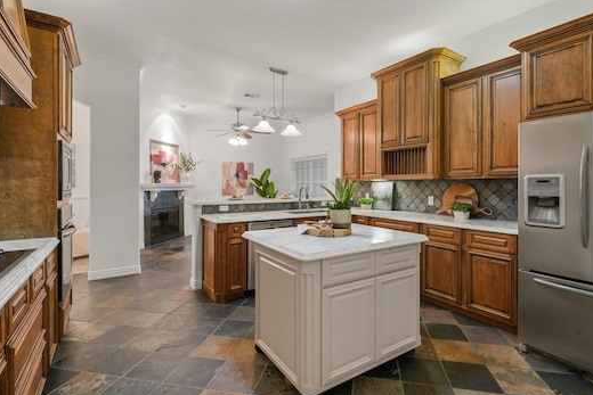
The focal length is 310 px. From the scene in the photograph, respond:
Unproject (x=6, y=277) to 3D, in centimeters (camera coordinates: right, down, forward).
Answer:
(-122, 33, 137)

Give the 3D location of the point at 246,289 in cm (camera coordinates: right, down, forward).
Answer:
(-55, 104, 360)

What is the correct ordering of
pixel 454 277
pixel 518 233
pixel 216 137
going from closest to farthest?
1. pixel 518 233
2. pixel 454 277
3. pixel 216 137

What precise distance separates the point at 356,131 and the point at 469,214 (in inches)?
79.5

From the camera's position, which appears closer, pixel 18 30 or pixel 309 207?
pixel 18 30

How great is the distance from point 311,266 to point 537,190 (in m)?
1.79

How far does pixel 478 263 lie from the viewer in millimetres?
2812

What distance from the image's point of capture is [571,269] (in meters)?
2.07

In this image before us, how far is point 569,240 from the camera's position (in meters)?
2.07

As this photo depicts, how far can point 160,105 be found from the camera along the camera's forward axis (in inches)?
258

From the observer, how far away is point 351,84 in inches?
199

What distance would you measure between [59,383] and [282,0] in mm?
3325

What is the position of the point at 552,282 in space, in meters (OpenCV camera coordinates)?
(1.81, 0.60, 2.15)

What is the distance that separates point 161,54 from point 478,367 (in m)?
4.58

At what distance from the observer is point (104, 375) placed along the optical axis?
7.12ft

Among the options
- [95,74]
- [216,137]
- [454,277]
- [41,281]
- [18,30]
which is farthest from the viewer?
[216,137]

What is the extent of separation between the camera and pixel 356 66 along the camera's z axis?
429 cm

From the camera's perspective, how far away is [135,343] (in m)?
2.58

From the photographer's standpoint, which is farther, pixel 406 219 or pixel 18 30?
pixel 406 219

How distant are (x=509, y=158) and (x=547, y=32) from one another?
3.54 ft

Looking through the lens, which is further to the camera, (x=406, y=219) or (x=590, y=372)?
(x=406, y=219)

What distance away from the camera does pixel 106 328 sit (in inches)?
112

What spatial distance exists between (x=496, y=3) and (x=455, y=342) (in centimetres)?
303
